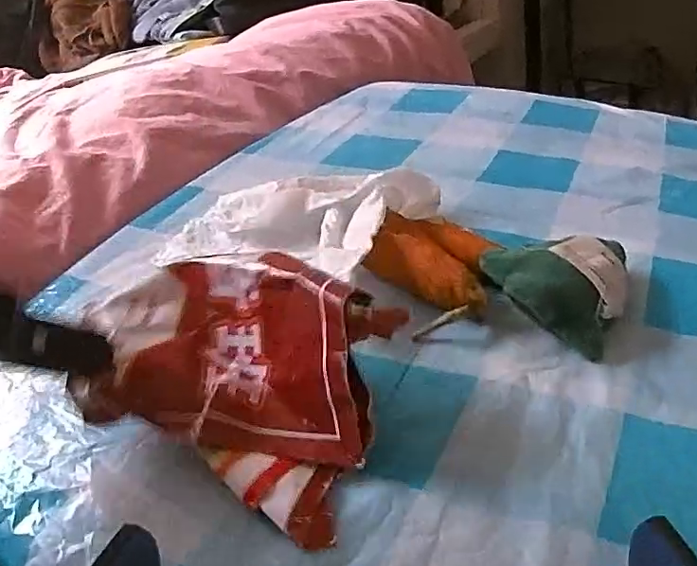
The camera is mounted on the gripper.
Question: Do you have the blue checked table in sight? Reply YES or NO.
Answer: YES.

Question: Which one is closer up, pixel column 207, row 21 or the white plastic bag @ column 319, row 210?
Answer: The white plastic bag @ column 319, row 210.

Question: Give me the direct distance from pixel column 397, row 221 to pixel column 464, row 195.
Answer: 3.2 inches.

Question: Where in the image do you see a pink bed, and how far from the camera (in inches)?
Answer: column 92, row 149, 16.0 inches

